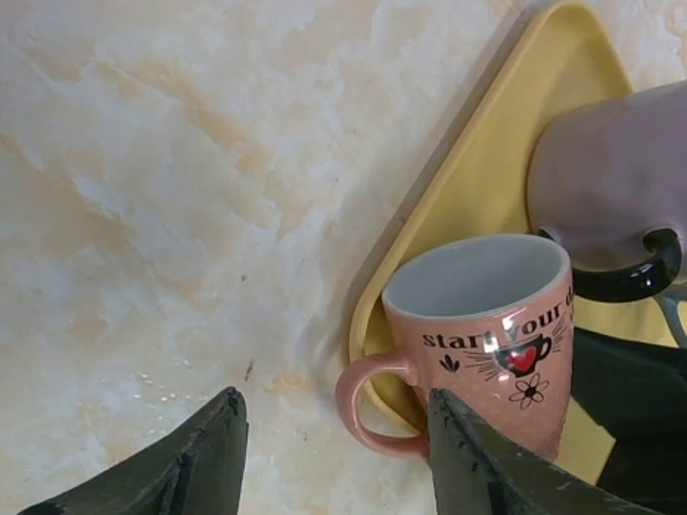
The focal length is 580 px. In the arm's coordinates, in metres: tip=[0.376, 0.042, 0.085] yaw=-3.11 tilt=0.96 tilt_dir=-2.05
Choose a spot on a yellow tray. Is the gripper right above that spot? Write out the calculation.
Yellow tray: at (565, 64)
Going straight down, the gripper lands at: (230, 373)
Offset right in the image ≈ 0.177 m
Offset up in the image ≈ 0.140 m
Image right, in the arm's axes = (cos(yaw), sin(yaw)) = (cos(-3.11), sin(-3.11)) = (-1.000, -0.032)
Image up, in the arm's axes = (-sin(yaw), cos(yaw)) = (0.032, -1.000)
Move = offset right × image right + offset up × image up = 0.177 × (-1.000, -0.032) + 0.140 × (0.032, -1.000) = (-0.173, -0.146) m
New position = tip + move = (0.376, 0.042) + (-0.173, -0.146) = (0.203, -0.104) m
Length of the move = √((-0.173)² + (-0.146)²) = 0.226 m
Lined up (within 0.02 m)? 0.226 ≥ 0.02, so no
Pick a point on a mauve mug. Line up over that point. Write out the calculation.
Mauve mug: at (662, 185)
Going straight down, the gripper lands at: (230, 373)
Offset right in the image ≈ 0.143 m
Offset up in the image ≈ 0.069 m
Image right, in the arm's axes = (cos(yaw), sin(yaw)) = (cos(-3.11), sin(-3.11)) = (-1.000, -0.032)
Image up, in the arm's axes = (-sin(yaw), cos(yaw)) = (0.032, -1.000)
Move = offset right × image right + offset up × image up = 0.143 × (-1.000, -0.032) + 0.069 × (0.032, -1.000) = (-0.141, -0.074) m
New position = tip + move = (0.376, 0.042) + (-0.141, -0.074) = (0.235, -0.032) m
Length of the move = √((-0.141)² + (-0.074)²) = 0.159 m
Already lined up (within 0.02 m)? 0.159 ≥ 0.02, so no
